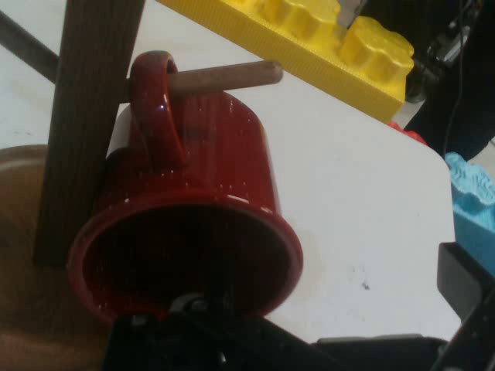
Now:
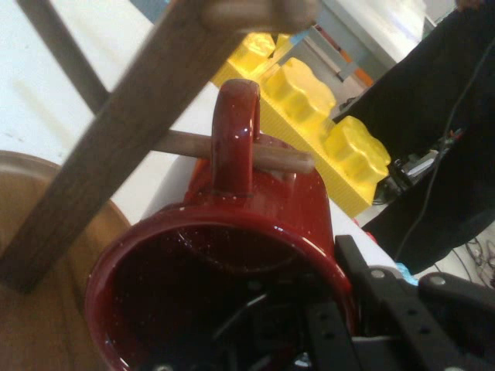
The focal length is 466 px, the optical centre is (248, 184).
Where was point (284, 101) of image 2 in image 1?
[286, 22]
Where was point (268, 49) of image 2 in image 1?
out of view
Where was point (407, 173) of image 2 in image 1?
[443, 59]
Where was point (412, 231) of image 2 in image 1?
[456, 117]
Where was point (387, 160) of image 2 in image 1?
[410, 50]
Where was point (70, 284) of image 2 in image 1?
hidden
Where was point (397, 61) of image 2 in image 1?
out of view
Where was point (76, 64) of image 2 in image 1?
[18, 40]
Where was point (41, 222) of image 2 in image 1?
[52, 201]
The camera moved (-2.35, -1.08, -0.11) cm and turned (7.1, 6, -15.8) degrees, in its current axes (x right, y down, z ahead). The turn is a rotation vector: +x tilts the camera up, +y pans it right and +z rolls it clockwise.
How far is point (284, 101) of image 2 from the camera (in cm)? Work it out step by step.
In image 1: (286, 22)
Lens distortion: small
Corrected for the turn = (286, 22) rotated by (-7.1, -6, 15.8) degrees = (270, 94)
Shift in x = 270 - 284 = -14 px
Pixels from centre = 270 - 248 = 22 px
Depth = (focal length · move right - pixels from centre · move ahead) / shift = (466 · (-2.35) - 22 · (-0.11)) / (-14) = (-1095.1 - (-2.42)) / (-14) = -1092.68 / (-14) = 78.0 cm
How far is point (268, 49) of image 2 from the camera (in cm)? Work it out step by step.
In image 1: out of view, so can't triangulate
Estimated depth ≈ 83.4 cm
